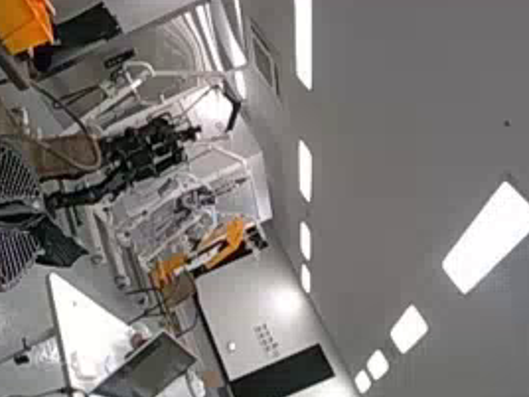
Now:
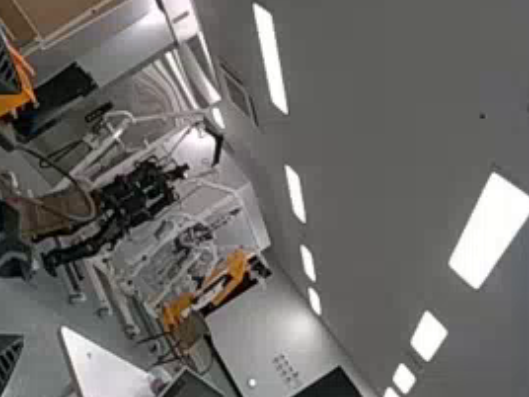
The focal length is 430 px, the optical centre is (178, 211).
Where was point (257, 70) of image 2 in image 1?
[287, 38]
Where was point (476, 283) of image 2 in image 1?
[465, 288]
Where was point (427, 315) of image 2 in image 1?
[411, 308]
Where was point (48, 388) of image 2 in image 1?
[31, 328]
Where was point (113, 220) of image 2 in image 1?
[118, 171]
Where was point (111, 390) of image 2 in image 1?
[90, 339]
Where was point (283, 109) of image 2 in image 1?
[306, 84]
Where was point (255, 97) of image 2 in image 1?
[281, 68]
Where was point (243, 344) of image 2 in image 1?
[229, 309]
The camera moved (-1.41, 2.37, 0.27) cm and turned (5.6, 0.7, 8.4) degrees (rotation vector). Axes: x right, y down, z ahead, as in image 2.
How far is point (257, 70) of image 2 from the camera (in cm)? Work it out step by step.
Same point in image 1: (287, 38)
Lens distortion: small
With the camera's turn undone = (287, 38) rotated by (-5.6, -0.7, -8.4) degrees = (255, 72)
Parallax in x = 255 - 257 = -2 px, too small to triangulate
Depth by eye ≈ 484.0 cm
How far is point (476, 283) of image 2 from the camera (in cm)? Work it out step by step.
Same point in image 1: (465, 288)
Lens distortion: small
With the camera's turn undone = (465, 288) rotated by (-5.6, -0.7, -8.4) degrees = (474, 288)
Parallax in y = 288 - 283 = 5 px, too small to triangulate
Depth by eye ≈ 310.1 cm
